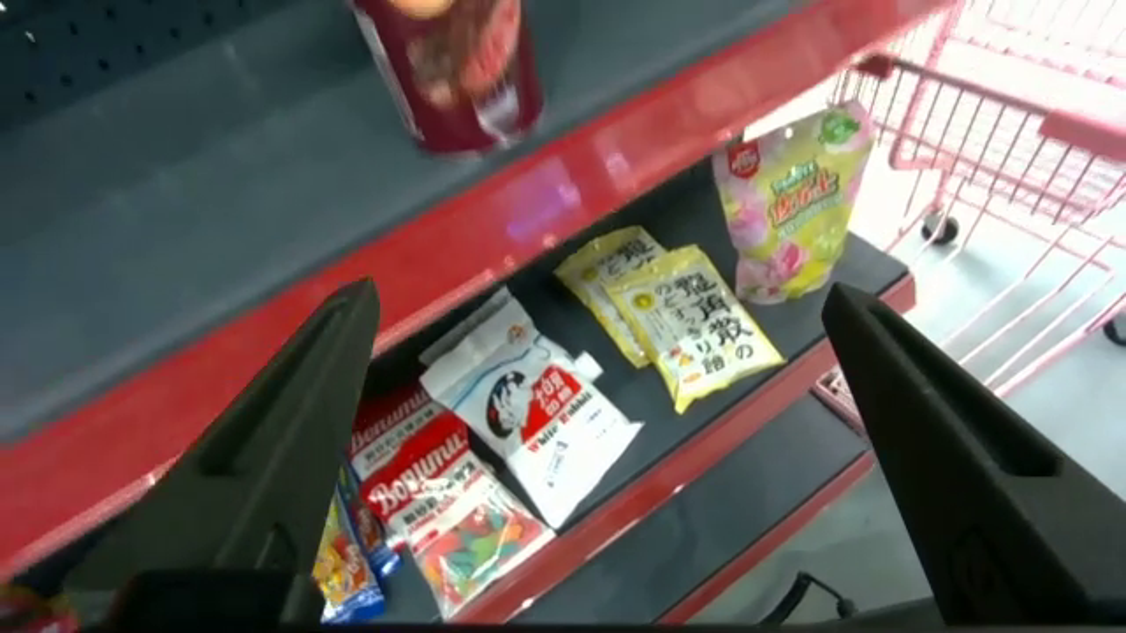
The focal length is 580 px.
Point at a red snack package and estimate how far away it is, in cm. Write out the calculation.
Position in the image: (470, 533)
Opposite edges: (399, 447), (499, 576)
Apparent size = √((499 − 399)² + (576 − 447)²) = 163 px
Physical size ≈ 16.4 cm
Depth = focal length × physical size / apparent size = 580 × 16.4 / 163 = 58.4 cm
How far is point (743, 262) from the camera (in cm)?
64.8
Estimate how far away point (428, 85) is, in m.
0.230
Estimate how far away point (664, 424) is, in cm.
61.2
